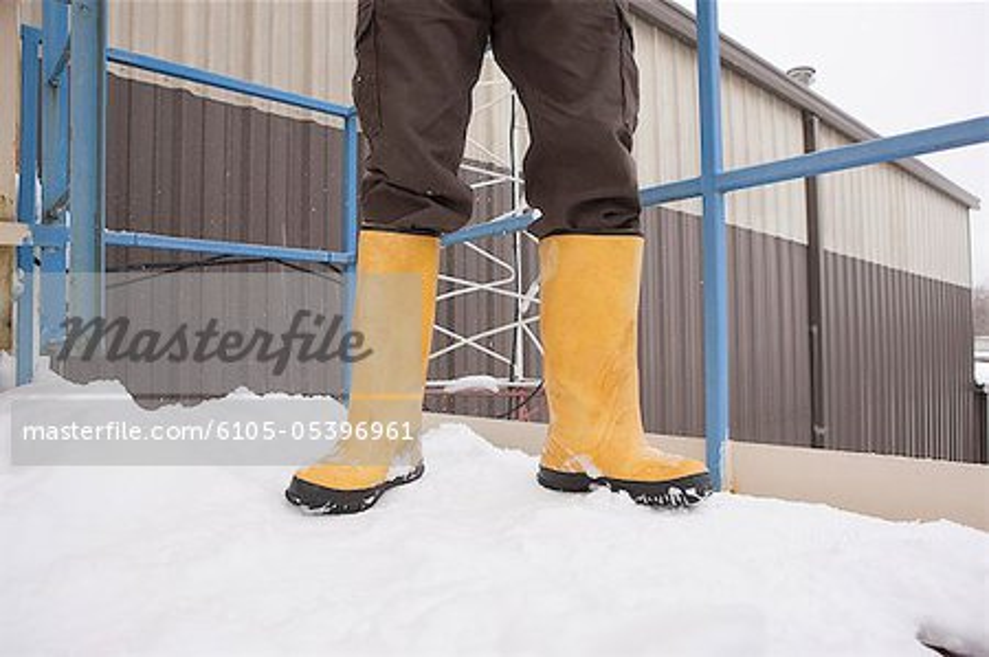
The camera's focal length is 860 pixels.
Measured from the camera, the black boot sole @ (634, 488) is 115.5 centimeters away.
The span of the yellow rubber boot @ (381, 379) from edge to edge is 10.2 centimeters.
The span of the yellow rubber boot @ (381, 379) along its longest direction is 40.4 centimeters.
